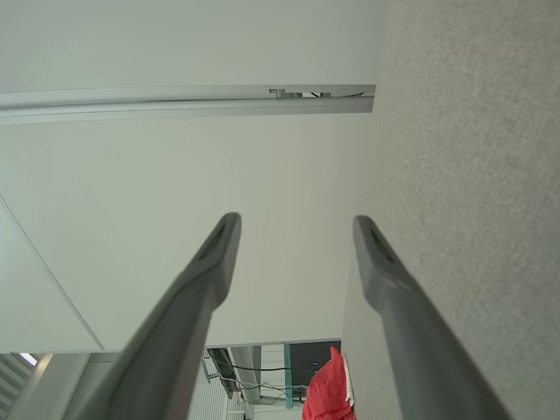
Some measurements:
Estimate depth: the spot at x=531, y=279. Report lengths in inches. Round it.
5 in, roughly.

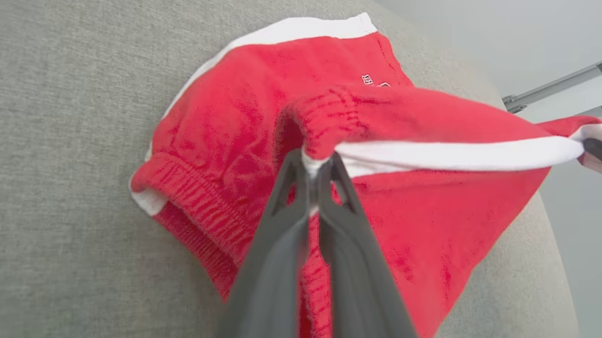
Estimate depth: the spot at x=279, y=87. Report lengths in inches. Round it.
8 in, roughly.

